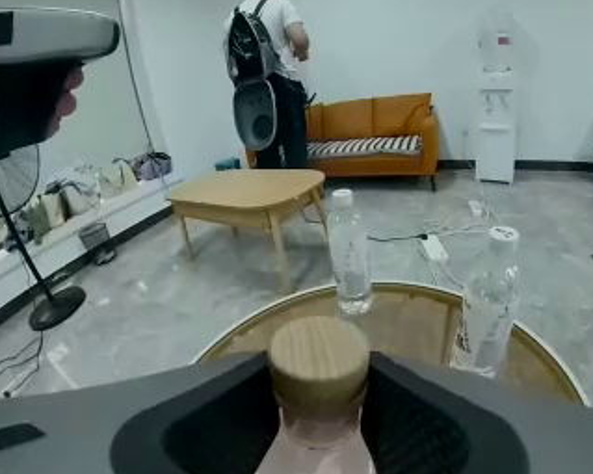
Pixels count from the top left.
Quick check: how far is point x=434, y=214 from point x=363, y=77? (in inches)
60.1 inches
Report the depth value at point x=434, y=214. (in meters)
1.674 meters
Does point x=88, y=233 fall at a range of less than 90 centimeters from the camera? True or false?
False
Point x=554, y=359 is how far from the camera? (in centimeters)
28.9 centimeters
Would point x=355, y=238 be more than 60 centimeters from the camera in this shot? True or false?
False
